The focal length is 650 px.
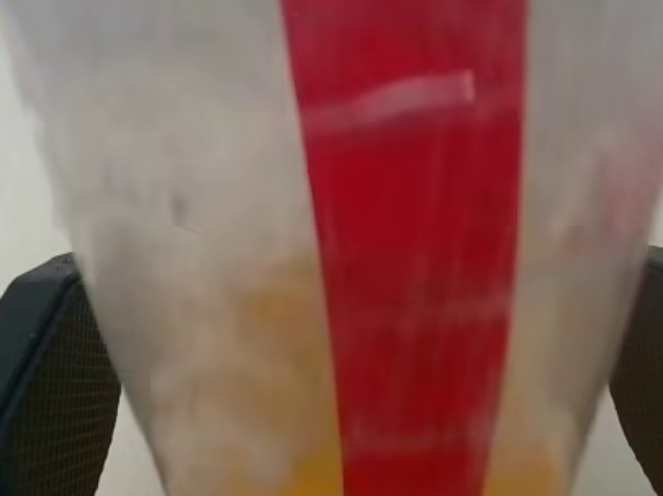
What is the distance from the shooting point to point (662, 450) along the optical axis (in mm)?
78

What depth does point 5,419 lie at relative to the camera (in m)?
0.059

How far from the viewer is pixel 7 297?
0.235ft

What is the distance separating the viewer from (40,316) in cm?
6.8

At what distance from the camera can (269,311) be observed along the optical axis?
0.065 metres
